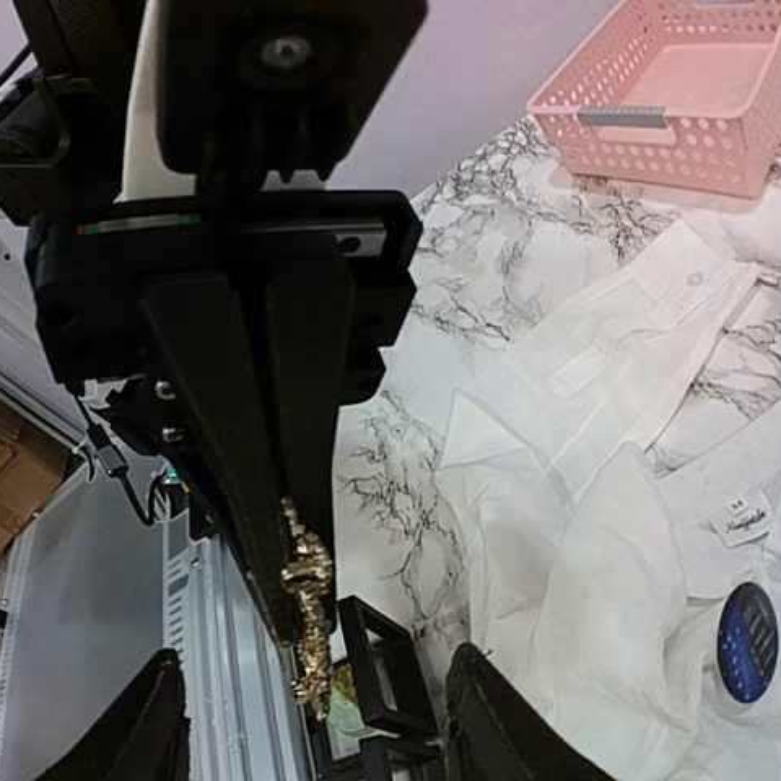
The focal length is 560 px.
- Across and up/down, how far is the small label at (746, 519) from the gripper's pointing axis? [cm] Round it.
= right by 22, down by 6
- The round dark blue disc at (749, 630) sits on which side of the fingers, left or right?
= right
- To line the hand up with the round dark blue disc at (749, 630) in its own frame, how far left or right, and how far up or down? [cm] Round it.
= right by 15, down by 5
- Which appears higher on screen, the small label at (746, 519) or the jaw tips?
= the small label at (746, 519)
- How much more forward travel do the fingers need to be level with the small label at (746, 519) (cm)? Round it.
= 10
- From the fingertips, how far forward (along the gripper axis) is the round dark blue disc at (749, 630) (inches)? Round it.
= 1
